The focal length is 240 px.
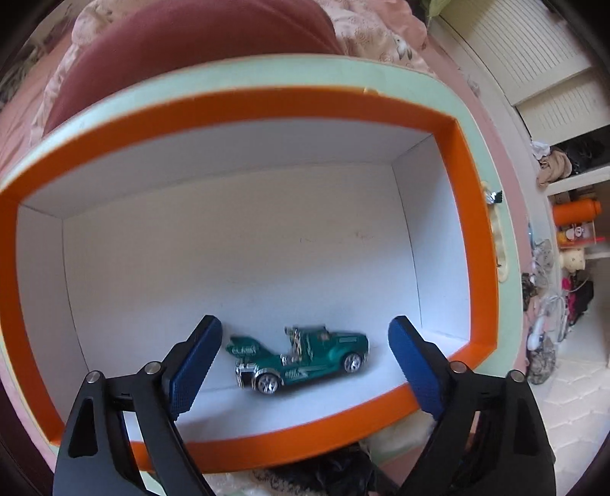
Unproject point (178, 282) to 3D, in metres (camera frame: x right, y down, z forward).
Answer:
(-0.071, 0.013, 0.120)

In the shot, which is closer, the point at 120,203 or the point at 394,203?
the point at 120,203

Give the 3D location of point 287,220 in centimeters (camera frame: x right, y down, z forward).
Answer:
(-1.0, -2.4, 14.0)

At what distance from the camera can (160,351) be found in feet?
0.371

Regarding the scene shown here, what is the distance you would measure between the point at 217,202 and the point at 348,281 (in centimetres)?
9.5

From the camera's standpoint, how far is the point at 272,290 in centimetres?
13.5

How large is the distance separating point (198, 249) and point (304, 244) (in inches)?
2.49

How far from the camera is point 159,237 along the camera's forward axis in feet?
0.386

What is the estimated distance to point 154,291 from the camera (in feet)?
0.377

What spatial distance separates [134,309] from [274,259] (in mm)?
93

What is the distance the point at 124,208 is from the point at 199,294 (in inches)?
2.89

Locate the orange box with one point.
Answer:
[461,214]

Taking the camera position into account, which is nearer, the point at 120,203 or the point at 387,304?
the point at 120,203

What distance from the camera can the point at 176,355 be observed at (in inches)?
2.95

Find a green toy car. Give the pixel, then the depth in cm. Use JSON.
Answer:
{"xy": [301, 357], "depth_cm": 11.9}

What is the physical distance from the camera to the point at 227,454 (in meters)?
0.071

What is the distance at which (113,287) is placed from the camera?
10.6cm

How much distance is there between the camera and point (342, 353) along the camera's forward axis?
0.401ft
